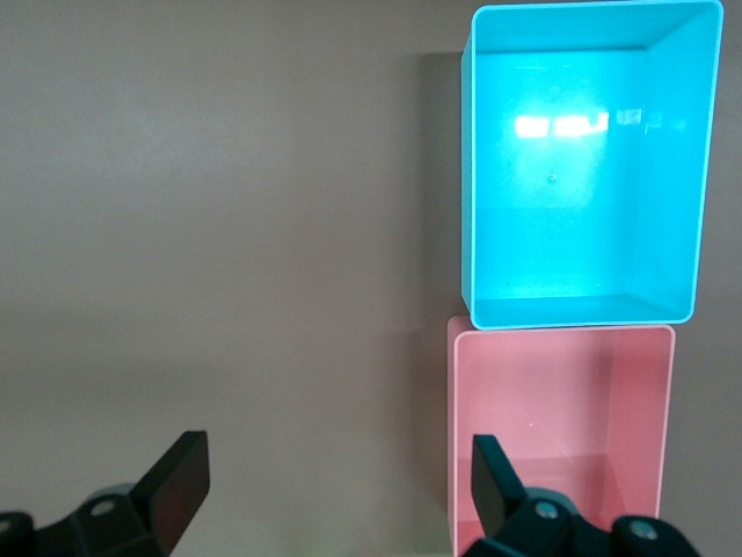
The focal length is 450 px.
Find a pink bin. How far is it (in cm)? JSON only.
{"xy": [573, 400], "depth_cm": 59.4}
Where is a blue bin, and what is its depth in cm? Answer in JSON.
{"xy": [588, 98], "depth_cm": 53.1}
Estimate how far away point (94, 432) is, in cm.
60.1
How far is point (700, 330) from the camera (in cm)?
57.6
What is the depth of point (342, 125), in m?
0.535
